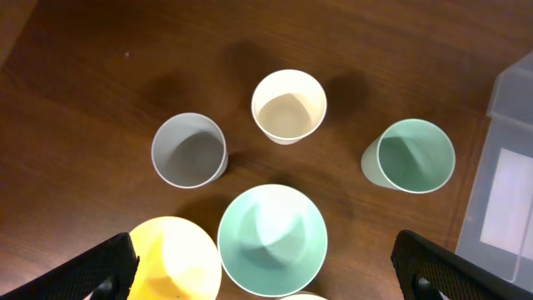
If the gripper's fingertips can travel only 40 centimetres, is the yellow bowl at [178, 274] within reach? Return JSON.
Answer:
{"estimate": true}
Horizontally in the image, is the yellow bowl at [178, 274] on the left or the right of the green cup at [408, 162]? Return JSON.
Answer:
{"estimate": "left"}
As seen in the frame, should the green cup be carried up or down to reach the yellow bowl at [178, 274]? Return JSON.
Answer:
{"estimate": "down"}
